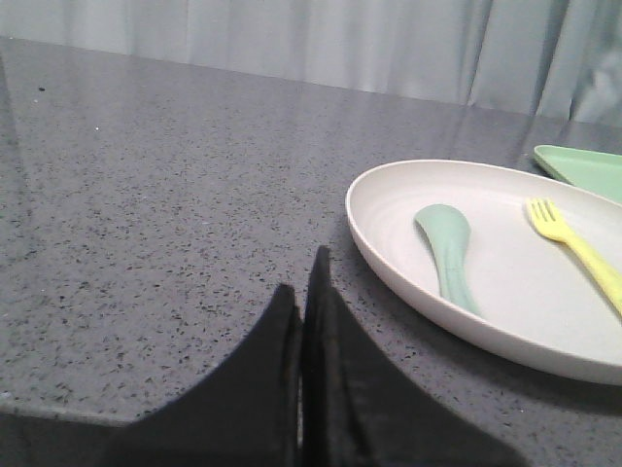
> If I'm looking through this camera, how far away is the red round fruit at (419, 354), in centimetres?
I don't see any red round fruit in this image.
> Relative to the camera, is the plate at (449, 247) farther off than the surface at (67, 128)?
No
